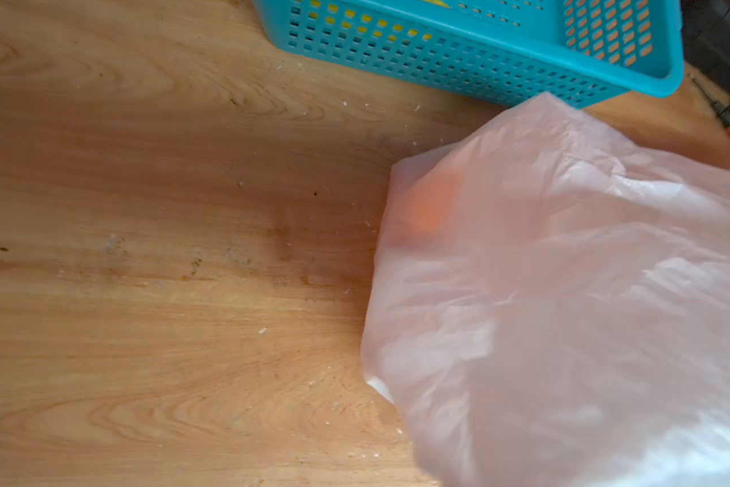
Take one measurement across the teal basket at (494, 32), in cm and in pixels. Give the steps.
True size ≈ 32.5 cm
Edges: (268, 36), (680, 36)
Size in the image = 680 − 268 = 412 px
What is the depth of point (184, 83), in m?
0.27
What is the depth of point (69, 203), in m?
0.24
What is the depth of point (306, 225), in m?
0.29
